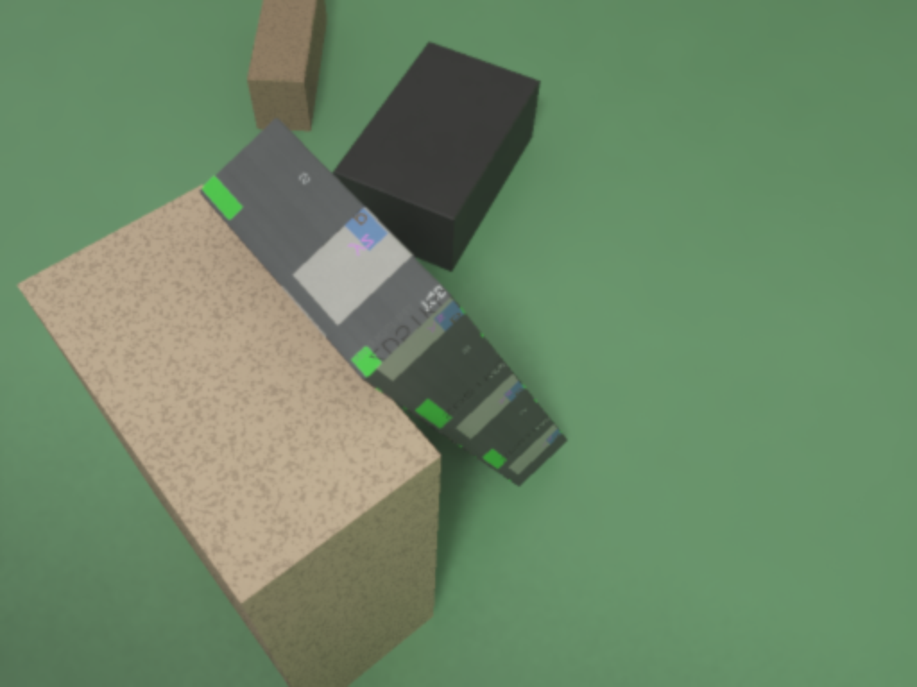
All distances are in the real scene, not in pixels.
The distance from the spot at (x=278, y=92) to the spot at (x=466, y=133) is 10.4 cm.
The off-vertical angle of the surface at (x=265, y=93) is 0 degrees.
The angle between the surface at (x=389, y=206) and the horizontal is 90 degrees.
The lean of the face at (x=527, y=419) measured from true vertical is 0 degrees.
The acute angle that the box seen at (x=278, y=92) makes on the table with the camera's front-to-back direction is 2 degrees.
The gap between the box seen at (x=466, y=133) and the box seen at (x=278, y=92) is 4.5 cm.
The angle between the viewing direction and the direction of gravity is 31 degrees.
